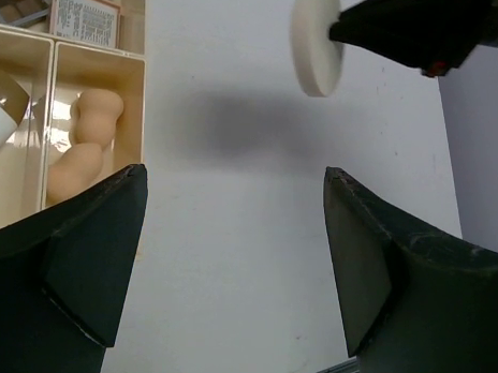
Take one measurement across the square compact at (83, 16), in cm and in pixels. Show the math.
True size ≈ 6.2 cm
Opposite edges: (51, 8), (118, 25)
Apparent size = √((118 - 51)² + (25 - 8)²) = 69 px
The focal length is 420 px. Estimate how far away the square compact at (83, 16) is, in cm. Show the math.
Depth = focal length × true size / apparent size = 420 × 6.2 / 69 = 37.7 cm
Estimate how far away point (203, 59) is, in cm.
48.3
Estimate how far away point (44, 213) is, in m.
0.10
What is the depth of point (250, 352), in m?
0.45
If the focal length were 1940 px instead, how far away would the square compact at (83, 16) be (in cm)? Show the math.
Depth = focal length × true size / apparent size = 1940 × 6.2 / 69 = 174.3 cm
